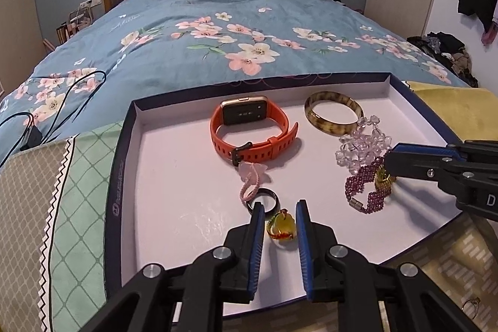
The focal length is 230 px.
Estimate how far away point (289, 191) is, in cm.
16.8
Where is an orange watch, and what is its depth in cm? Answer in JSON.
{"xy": [246, 109], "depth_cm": 20.3}
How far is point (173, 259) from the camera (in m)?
0.124
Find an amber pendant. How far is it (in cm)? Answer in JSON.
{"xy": [281, 225], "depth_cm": 13.9}
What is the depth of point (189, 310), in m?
0.048
